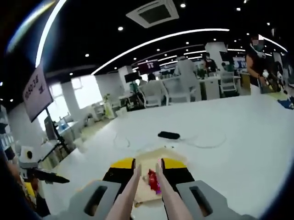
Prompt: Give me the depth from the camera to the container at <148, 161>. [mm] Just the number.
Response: 334

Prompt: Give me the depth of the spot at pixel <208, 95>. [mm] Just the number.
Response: 2183

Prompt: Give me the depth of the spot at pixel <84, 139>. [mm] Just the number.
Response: 2592

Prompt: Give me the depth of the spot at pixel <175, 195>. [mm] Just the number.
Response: 46

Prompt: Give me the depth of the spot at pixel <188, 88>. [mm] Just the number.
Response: 1565

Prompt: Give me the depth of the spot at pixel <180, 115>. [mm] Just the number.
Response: 660

